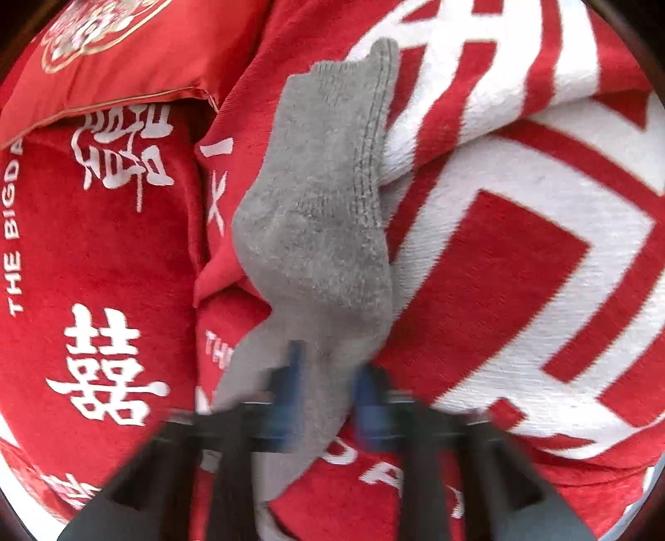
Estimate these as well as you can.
Prompt: Quick one: depth of the spot at pixel (439,145)?
A: 2.8 in
B: 4.3 in
Response: A

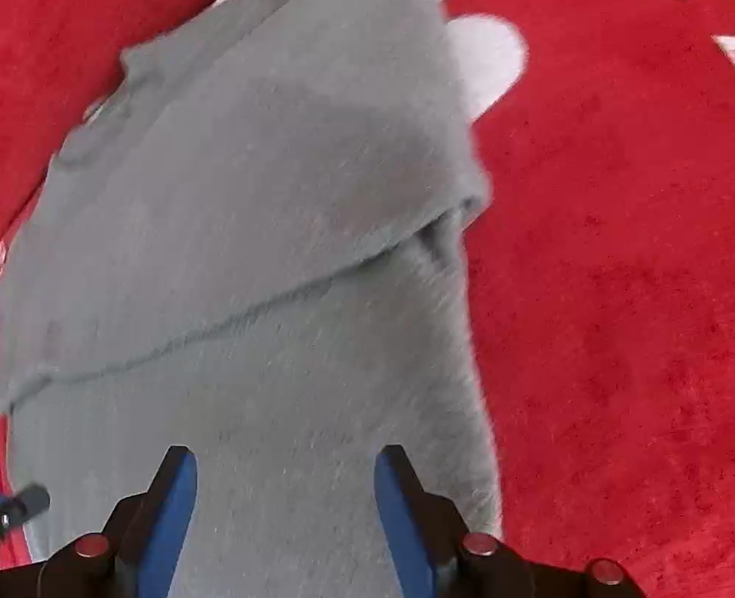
Prompt: Quick one: depth of the spot at pixel (188,276)?
A: 8.5 in
B: 5.3 in
Response: A

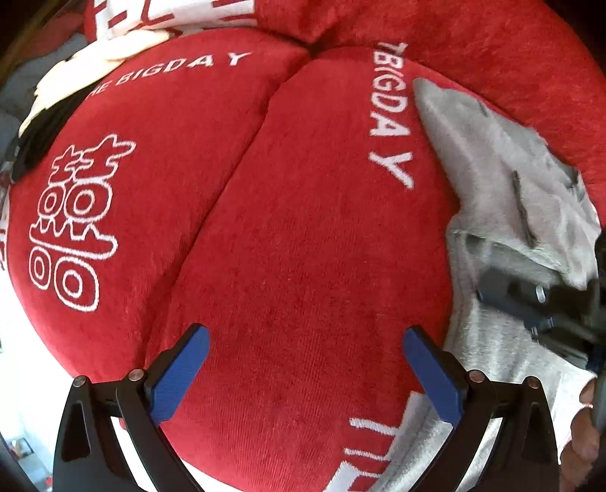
Prompt: Quick one: depth of the spot at pixel (385,441)?
A: 4.4 in
B: 7.6 in
Response: A

